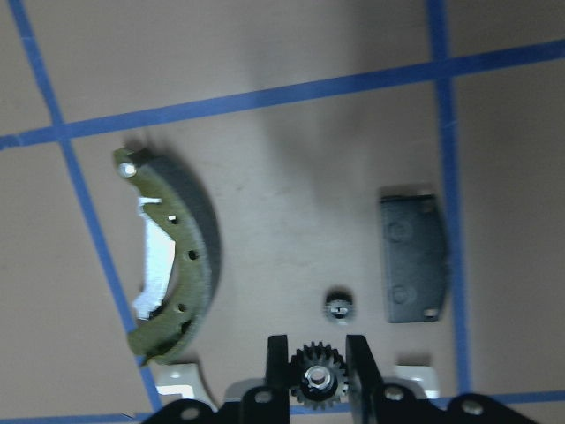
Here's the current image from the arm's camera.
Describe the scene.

A dark gripper at the bottom edge has a toothed gear between its fingers, above a flat surface marked with blue lines. A curved part that looks like a brake shoe lies on the left, with a dark blocky part on the right and a small metallic cylinder near the middle. Some whitish pieces are partly hidden near the gripper.

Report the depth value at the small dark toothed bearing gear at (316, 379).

12.4 cm

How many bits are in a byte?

Eight

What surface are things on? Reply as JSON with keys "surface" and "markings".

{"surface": "flat, greyish-beige", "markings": "blue grid lines"}

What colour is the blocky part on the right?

Black or dark grey

